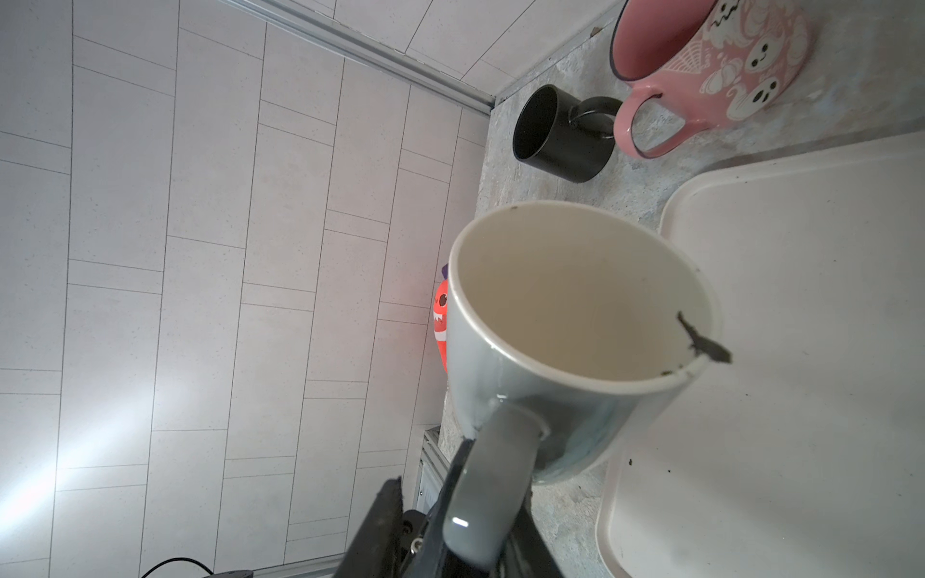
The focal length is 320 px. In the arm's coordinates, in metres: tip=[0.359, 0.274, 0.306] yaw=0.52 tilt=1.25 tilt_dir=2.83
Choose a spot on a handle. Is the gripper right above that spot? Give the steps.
Handle: pixel (488, 480)
Spot straight below the gripper: (839, 456)
Error right in the picture ≈ 0.032 m (measured in the arm's xy plane; from this camera angle, the point appears left of the landing spot)
Error up in the picture ≈ 0.008 m (measured in the arm's xy plane; from this camera angle, the point appears below the landing spot)
Picture right, in the arm's axes = (cos(yaw), sin(yaw)) = (cos(0.52), sin(0.52)) = (0.868, 0.497)
Picture up, in the arm's axes = (-sin(yaw), cos(yaw)) = (-0.497, 0.868)
Move = error right × picture right + error up × picture up = 0.032 × (0.868, 0.497) + 0.008 × (-0.497, 0.868) = (0.024, 0.023) m
New position = tip + move = (0.359, 0.274) + (0.024, 0.023) = (0.383, 0.297) m
Length of the move = √(0.024² + 0.023²) = 0.033 m
Lined up (within 0.02 m)? 0.033 ≥ 0.02, so no
